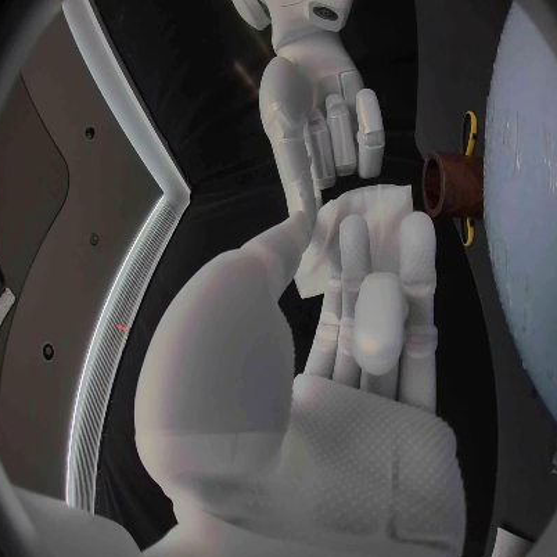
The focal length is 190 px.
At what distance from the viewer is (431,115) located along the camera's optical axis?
289mm

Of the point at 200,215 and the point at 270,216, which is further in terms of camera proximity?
the point at 200,215

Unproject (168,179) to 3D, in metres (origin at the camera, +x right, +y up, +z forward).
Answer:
(-0.828, 0.595, 1.215)

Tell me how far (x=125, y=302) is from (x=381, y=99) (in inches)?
69.04

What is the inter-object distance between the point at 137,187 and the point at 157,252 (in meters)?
0.391

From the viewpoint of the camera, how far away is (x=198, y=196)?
4.485ft

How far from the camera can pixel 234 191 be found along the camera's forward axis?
1.162m

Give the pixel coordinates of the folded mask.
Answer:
(383, 207)

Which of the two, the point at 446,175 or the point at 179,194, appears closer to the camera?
the point at 446,175

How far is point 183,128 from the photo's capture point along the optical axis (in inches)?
41.04

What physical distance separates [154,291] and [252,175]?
87.7 centimetres

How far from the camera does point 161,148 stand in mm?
1116

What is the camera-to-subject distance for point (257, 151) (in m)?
1.062

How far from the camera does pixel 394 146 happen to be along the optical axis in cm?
75.9

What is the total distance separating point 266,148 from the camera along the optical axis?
1.031 m

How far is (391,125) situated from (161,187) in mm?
1496

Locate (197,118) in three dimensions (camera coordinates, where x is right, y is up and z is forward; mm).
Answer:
(-519, 805, 975)
